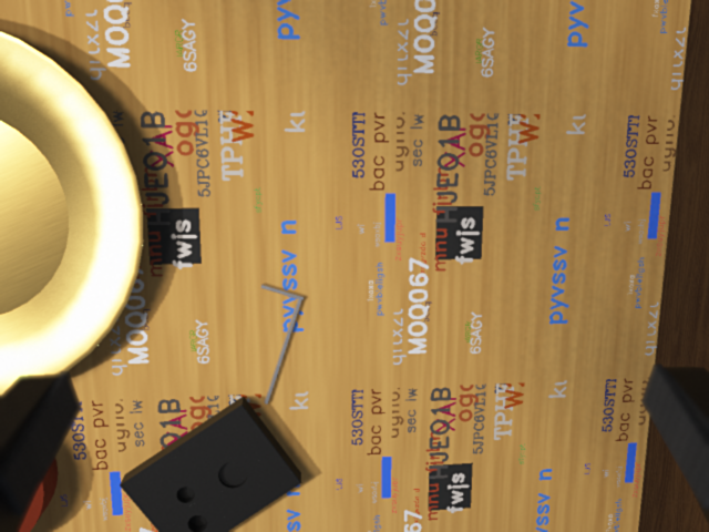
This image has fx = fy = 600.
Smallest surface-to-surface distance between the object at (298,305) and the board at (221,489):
0.9 cm
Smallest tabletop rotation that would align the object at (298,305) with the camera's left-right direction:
71 deg
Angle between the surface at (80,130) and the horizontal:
20 deg
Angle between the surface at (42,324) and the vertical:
70 deg
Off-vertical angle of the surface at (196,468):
90 deg
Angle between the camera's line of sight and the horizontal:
78 deg
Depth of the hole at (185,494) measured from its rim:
0.6 cm
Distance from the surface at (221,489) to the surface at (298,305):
13.2 cm
